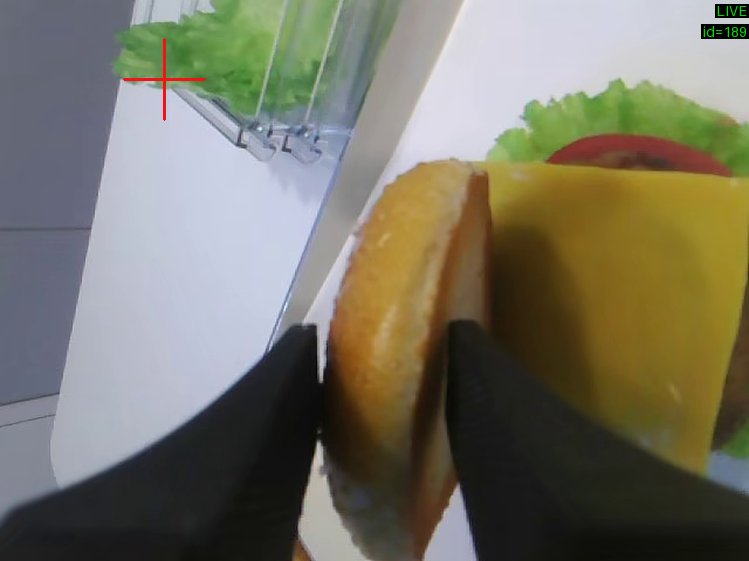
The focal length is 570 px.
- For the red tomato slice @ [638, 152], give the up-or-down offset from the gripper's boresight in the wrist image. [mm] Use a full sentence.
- The up/down offset of the red tomato slice @ [638, 152] from the tool axis, in the gripper frame, is 38 mm up.
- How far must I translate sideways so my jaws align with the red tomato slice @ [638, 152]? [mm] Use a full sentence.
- Measured left/right from the fingertips, the red tomato slice @ [638, 152] sits 72 mm right.
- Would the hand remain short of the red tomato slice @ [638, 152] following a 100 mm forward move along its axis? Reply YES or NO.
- NO
